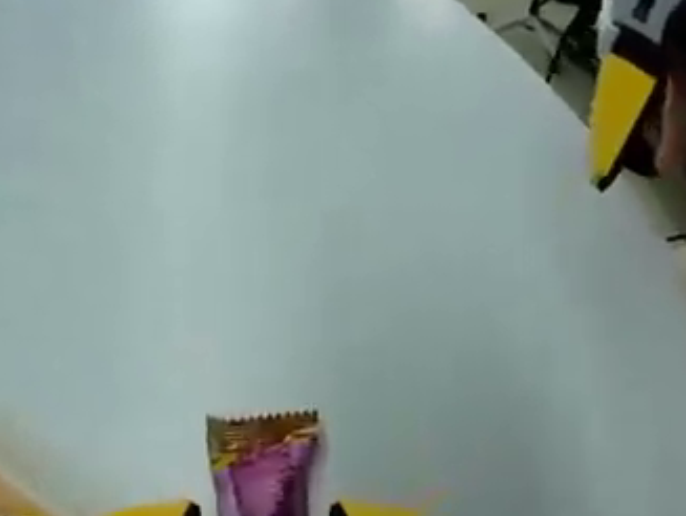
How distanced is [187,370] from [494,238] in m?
0.15

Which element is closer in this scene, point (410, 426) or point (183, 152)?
point (410, 426)

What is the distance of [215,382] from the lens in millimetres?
151

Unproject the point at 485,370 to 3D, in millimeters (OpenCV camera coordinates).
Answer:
(56, 41, 161)

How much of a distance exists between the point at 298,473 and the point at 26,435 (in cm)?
10.9

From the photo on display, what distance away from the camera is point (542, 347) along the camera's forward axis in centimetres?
16.8

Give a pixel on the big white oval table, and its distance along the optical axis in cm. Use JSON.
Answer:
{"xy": [187, 164], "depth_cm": 22.1}

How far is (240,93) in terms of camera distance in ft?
0.87

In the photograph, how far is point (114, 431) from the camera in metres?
0.14

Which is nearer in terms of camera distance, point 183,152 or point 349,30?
point 183,152

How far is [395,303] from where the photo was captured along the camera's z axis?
0.18 metres

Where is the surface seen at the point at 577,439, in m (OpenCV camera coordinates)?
(0.095, 0.066, 0.145)

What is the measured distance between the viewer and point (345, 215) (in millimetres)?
203

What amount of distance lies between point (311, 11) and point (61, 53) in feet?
0.77

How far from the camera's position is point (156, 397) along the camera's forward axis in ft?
0.48

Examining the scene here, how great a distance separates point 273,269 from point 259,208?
3.6cm

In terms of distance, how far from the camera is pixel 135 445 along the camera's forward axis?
0.438ft

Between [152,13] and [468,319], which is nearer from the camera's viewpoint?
[468,319]
